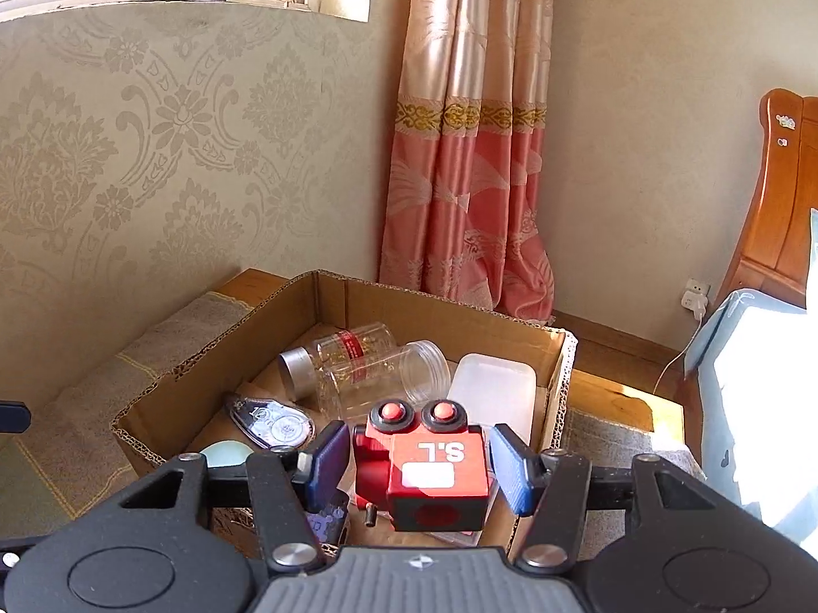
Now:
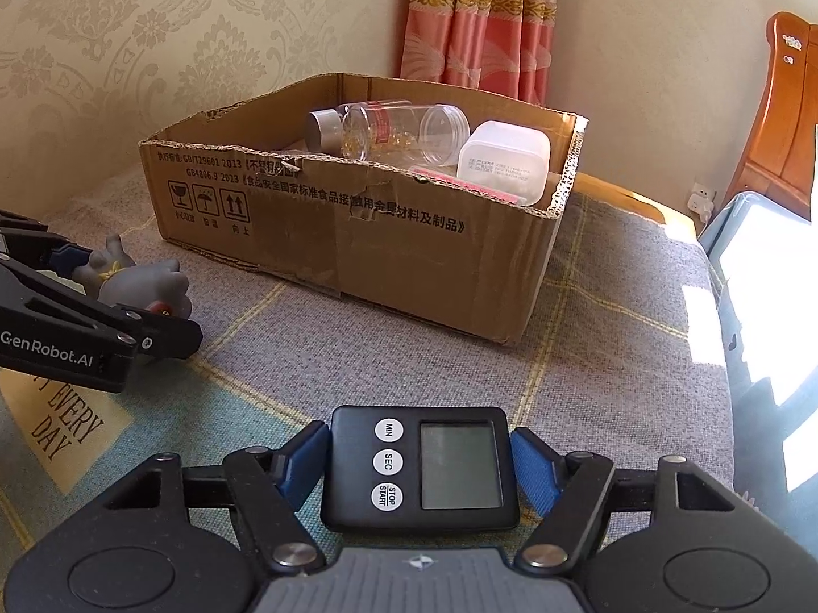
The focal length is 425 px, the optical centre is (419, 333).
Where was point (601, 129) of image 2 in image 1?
[597, 237]
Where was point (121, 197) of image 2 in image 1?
[104, 418]
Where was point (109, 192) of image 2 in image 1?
[92, 406]
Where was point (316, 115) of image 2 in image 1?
[287, 360]
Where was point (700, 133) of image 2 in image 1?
[693, 229]
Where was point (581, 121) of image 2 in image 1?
[570, 338]
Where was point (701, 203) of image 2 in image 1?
[695, 299]
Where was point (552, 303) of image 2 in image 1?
hidden
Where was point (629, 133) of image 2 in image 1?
[622, 234]
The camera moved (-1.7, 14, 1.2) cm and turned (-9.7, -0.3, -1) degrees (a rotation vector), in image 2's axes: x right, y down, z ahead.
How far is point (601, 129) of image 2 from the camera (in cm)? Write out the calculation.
Match in image 1: (597, 237)
Lens distortion: too large to triangulate
Estimated depth ≈ 116.8 cm
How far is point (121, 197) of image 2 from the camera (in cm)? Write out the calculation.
Match in image 1: (104, 418)
Lens distortion: too large to triangulate
Estimated depth ≈ 29.3 cm
